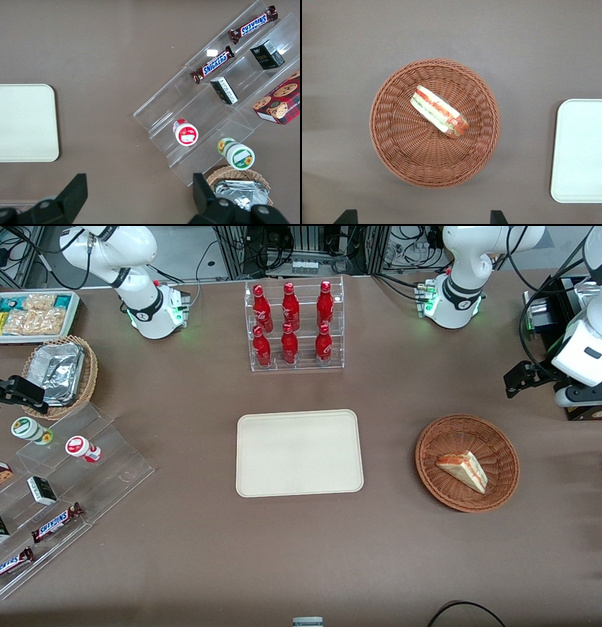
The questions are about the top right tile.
TCP to the sandwich @ 437,111, side/vertical/depth components? (Unit: cm) Format: JSON Count right and up and forward as positive.
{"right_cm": 0.4, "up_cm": 6.3, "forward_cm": 29.9}
Do I correct left or right to get aligned with the round reddish-brown basket @ 389,151? Format: JSON
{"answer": "left"}
Give me the depth of the round reddish-brown basket @ 389,151. (Unit: cm) Format: JSON
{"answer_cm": 53.8}
